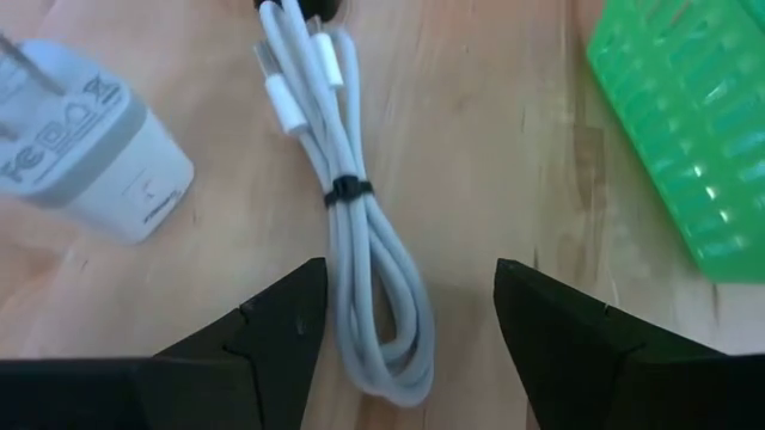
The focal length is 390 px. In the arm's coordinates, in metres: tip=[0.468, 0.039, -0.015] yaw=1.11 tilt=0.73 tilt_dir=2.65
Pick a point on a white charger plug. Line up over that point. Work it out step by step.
White charger plug: at (89, 131)
Going straight down, the gripper lands at: (418, 278)
Error right in the picture ≈ -0.072 m
Error up in the picture ≈ 0.022 m
Picture right, in the arm's axes = (cos(yaw), sin(yaw)) = (cos(1.11), sin(1.11)) = (0.445, 0.896)
Picture up, in the arm's axes = (-sin(yaw), cos(yaw)) = (-0.896, 0.445)
Move = error right · picture right + error up · picture up = -0.072 · (0.445, 0.896) + 0.022 · (-0.896, 0.445) = (-0.052, -0.055) m
Goal = tip + move = (0.468, 0.039) + (-0.052, -0.055) = (0.416, -0.016) m
Distance to move = √((-0.052)² + (-0.055)²) = 0.076 m
Lined up to begin with (within 0.02 m)? 0.076 ≥ 0.02, so no
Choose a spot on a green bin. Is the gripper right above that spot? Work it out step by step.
Green bin: at (692, 131)
Going straight down, the gripper lands at: (418, 278)
Error right in the picture ≈ 0.073 m
Error up in the picture ≈ 0.036 m
Picture right, in the arm's axes = (cos(yaw), sin(yaw)) = (cos(1.11), sin(1.11)) = (0.445, 0.896)
Picture up, in the arm's axes = (-sin(yaw), cos(yaw)) = (-0.896, 0.445)
Move = error right · picture right + error up · picture up = 0.073 · (0.445, 0.896) + 0.036 · (-0.896, 0.445) = (0.000, 0.081) m
Goal = tip + move = (0.468, 0.039) + (0.000, 0.081) = (0.468, 0.120) m
Distance to move = √(0.000² + 0.081²) = 0.081 m
Lined up (within 0.02 m)? 0.081 ≥ 0.02, so no
